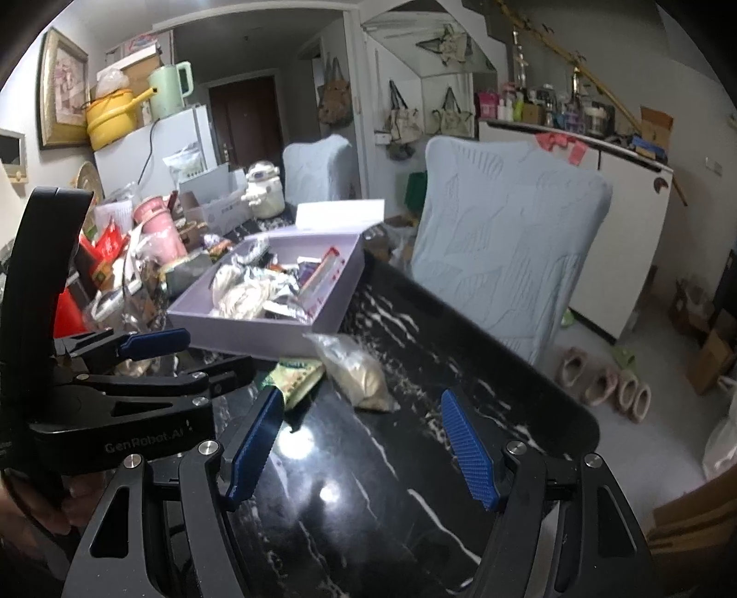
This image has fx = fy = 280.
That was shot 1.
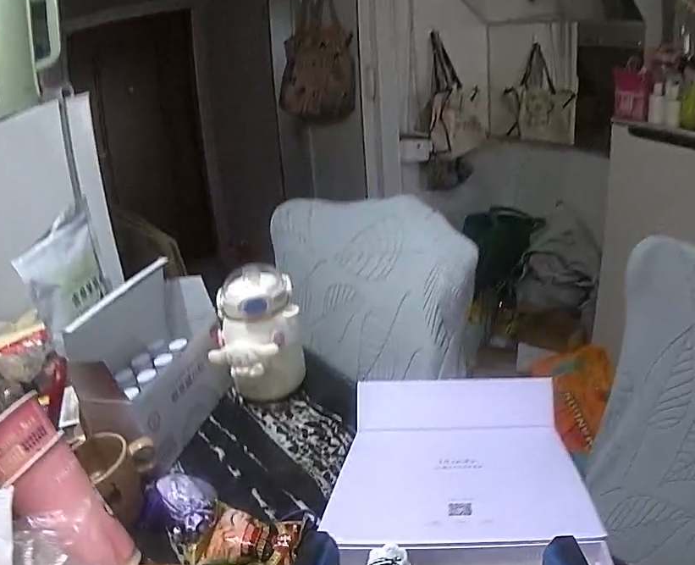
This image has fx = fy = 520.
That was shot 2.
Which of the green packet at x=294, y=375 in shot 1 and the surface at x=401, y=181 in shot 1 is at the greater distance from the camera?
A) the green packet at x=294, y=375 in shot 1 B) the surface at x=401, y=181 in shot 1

B

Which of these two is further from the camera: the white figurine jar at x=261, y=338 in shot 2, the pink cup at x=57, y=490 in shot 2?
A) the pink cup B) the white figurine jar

B

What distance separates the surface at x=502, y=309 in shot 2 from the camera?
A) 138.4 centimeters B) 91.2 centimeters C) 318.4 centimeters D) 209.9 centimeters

D

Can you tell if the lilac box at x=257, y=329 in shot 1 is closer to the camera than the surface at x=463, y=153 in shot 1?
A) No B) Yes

B

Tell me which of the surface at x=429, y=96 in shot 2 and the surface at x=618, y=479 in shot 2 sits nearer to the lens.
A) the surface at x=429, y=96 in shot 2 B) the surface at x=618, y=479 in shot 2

B

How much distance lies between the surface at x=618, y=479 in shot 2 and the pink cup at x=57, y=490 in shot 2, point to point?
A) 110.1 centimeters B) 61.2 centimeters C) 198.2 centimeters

B

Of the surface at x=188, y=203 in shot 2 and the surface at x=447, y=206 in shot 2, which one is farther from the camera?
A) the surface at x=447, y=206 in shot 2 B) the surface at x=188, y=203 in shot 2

B

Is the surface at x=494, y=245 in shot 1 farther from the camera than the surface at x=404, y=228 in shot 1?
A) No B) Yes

A

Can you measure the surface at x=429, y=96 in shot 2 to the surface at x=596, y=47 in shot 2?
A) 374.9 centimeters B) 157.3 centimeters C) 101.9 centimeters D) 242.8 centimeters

C

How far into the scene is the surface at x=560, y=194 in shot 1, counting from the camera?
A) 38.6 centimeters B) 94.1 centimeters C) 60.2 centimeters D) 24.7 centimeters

A

